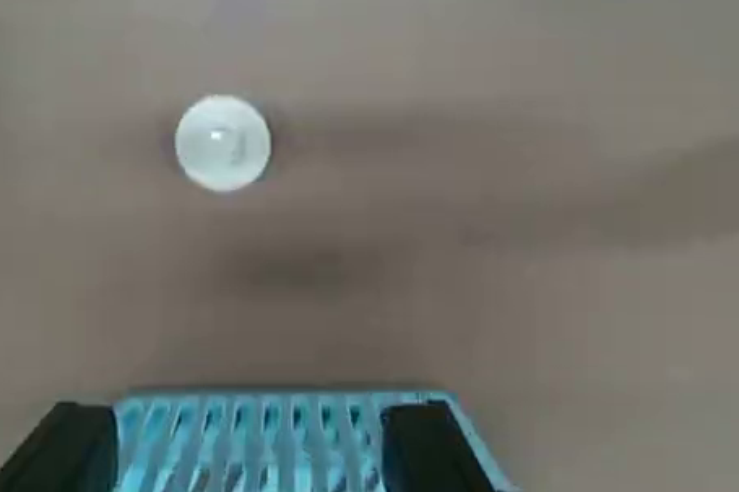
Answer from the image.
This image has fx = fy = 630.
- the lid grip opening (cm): 6.2
